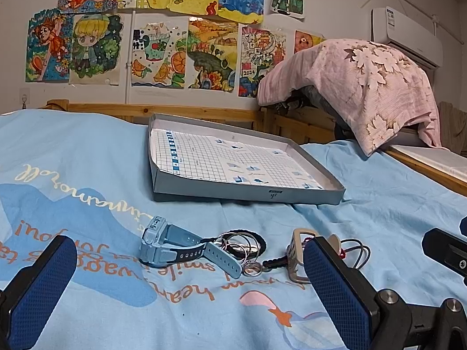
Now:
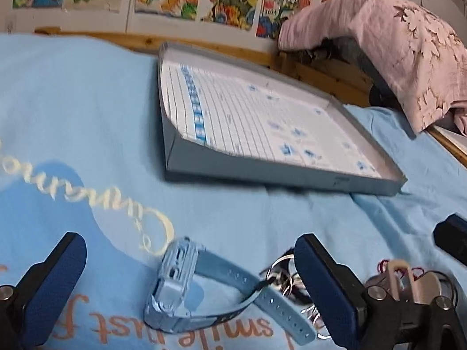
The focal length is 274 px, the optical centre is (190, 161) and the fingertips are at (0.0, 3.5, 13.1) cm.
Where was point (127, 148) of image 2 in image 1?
[130, 182]
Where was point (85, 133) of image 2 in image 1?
[104, 174]
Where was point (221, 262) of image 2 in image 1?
[183, 232]
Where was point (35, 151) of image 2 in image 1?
[76, 181]
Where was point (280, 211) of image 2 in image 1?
[229, 213]
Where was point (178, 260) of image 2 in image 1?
[156, 224]
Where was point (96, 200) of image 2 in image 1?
[113, 207]
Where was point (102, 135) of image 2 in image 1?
[114, 175]
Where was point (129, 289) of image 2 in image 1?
[131, 246]
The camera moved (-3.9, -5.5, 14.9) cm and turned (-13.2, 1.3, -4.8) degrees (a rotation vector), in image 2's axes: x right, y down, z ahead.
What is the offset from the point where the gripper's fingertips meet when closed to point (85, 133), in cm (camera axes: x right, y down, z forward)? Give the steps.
Same point in image 1: (104, 174)
Lens distortion: too large to triangulate
Estimated depth ≈ 22.2 cm
Right of the camera ≈ -9.1 cm
Down from the camera ≈ -2.4 cm
Offset = (right, down, depth) − fingertips = (-9.1, -2.4, 22.2) − (0.0, 3.5, 13.1) = (-9.1, -5.9, 9.1) cm
Between the fingers? no
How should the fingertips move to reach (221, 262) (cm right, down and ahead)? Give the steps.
Same point in image 1: (183, 232)
Lens distortion: small
Corrected for the turn = (183, 232) rotated by (13.2, -1.3, 4.8) degrees = (174, 166)
Disparity in y = 166 − 262 = -96 px
Pixels from centre = 166 − 161 = 5 px
Depth = (focal length × move down − pixels from centre × move ahead) ÷ disparity = (274 × (-5.5) − 5 × 14.9) ÷ (-96) = (-1507 − 74.5) ÷ (-96) = -1581.5 ÷ (-96) = 16.5 cm
Right of the camera ≈ 1.9 cm
Down from the camera ≈ 6.4 cm
Offset = (right, down, depth) − fingertips = (1.9, 6.4, 16.5) − (0.0, 3.5, 13.1) = (1.9, 2.9, 3.4) cm
Between the fingers? no
